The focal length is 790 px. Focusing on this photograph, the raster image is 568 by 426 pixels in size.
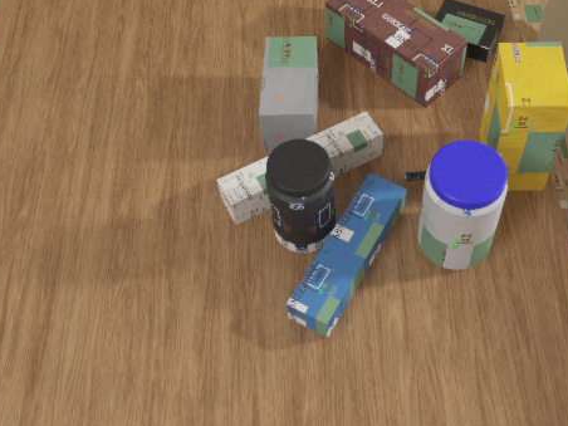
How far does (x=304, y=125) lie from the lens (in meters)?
0.915

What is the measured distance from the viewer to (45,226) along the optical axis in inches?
36.99

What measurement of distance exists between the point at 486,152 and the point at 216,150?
35.0 cm

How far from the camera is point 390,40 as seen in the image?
959mm

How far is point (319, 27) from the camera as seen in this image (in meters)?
1.075

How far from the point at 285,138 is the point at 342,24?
7.25 inches

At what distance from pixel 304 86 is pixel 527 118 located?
262mm

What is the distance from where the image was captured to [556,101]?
781 mm

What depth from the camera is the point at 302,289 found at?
2.729 ft

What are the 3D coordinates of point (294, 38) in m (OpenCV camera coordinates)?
(0.013, -0.215, 0.960)

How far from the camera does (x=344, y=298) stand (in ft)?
2.739

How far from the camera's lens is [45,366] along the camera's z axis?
850mm

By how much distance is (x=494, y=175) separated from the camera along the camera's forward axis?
0.764 m

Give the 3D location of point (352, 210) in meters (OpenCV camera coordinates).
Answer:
(0.077, -0.003, 0.877)

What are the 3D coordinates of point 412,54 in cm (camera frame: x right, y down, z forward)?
(15.7, -19.3, 94.5)

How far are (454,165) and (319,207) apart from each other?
0.476 feet
